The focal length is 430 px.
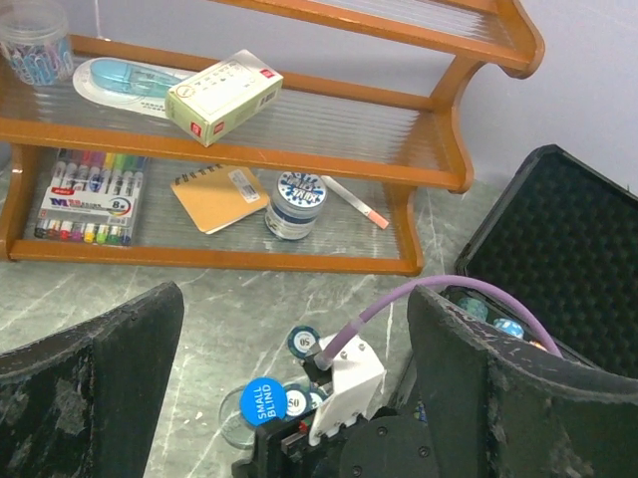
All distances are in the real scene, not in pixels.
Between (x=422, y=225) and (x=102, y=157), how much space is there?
0.452m

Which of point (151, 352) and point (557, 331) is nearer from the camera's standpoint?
point (151, 352)

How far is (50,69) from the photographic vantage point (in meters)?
0.386

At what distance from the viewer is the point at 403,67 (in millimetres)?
635

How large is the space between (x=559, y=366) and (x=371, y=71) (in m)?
0.633

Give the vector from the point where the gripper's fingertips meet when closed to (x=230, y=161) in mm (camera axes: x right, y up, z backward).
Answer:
(-76, 92, -263)

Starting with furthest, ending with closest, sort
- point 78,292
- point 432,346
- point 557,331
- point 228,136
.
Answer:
point 557,331 → point 78,292 → point 228,136 → point 432,346

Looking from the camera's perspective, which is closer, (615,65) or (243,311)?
(243,311)

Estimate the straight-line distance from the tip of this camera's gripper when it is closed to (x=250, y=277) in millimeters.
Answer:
387

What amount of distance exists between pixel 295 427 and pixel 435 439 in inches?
8.75

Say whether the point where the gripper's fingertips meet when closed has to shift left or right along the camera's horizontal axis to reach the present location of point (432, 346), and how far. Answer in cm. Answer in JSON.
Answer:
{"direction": "right", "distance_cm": 3.9}

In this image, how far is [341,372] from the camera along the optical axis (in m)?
0.303

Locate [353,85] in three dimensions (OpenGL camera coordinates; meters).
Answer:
(0.042, 0.188, -0.525)

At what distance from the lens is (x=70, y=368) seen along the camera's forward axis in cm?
7.9

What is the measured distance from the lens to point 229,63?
431 millimetres

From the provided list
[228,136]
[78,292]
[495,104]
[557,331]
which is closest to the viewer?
[228,136]

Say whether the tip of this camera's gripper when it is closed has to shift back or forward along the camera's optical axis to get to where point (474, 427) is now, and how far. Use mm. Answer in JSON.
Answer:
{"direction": "back", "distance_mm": 61}

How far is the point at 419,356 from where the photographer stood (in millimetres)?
130

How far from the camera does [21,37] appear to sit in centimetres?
36.1

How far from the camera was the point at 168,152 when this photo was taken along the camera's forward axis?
395 mm

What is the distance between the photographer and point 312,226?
550mm

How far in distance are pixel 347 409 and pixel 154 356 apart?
0.219m

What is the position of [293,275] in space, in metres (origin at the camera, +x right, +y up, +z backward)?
(-0.033, -0.046, -0.548)

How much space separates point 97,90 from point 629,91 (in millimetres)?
673

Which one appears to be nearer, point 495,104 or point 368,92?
point 368,92

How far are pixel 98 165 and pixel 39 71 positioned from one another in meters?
0.140

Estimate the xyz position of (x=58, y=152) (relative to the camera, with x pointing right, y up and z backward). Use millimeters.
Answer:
(-307, 102, -499)
